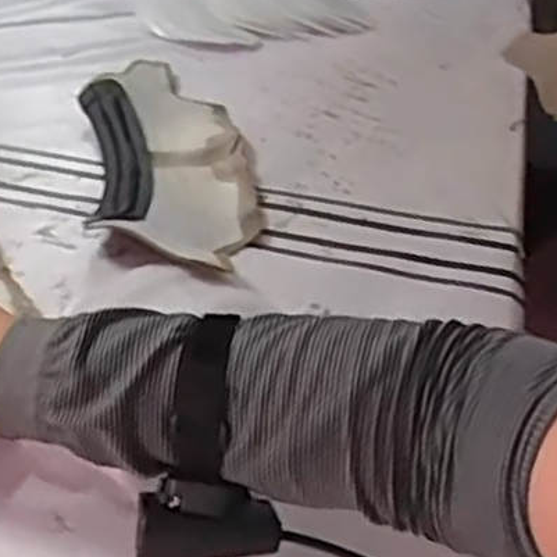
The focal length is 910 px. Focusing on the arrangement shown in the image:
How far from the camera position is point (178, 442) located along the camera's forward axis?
450 mm

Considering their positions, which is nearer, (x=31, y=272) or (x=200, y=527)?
(x=200, y=527)

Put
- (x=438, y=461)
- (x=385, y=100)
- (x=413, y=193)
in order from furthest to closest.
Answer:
(x=385, y=100) → (x=413, y=193) → (x=438, y=461)

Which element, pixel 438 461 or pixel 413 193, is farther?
pixel 413 193

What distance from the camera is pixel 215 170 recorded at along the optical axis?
0.80 m

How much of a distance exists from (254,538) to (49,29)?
74.8 cm

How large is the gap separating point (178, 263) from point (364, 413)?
248 millimetres

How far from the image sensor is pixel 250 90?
937mm

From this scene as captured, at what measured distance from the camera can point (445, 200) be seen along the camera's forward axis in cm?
78.1

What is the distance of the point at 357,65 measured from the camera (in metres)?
0.98

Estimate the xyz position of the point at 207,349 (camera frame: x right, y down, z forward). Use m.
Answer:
(-0.035, 0.033, 0.443)

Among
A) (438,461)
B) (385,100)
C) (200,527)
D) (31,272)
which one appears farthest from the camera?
(385,100)

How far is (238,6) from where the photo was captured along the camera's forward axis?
3.494 ft

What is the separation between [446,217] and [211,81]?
0.31m

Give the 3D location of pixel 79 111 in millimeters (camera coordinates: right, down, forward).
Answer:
(-195, -164, 866)

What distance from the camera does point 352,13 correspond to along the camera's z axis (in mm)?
1093

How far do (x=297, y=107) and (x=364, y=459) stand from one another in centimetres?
54.4

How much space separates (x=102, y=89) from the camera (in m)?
0.86

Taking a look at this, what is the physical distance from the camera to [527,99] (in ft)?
2.97

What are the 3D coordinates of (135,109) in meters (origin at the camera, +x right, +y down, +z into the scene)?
(-0.136, -0.162, 0.848)

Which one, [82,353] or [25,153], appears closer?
[82,353]

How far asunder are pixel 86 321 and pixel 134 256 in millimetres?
252

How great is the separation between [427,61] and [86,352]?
67.5 cm
